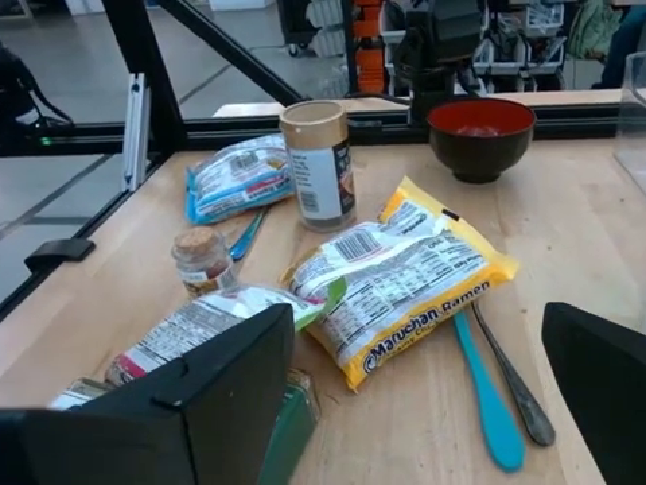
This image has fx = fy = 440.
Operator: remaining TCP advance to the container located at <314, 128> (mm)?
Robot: 276mm
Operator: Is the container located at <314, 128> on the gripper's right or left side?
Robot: left
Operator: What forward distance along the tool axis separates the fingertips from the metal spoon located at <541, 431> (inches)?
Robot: 3.8in
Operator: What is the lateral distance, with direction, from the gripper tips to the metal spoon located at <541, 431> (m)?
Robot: 0.083m to the right
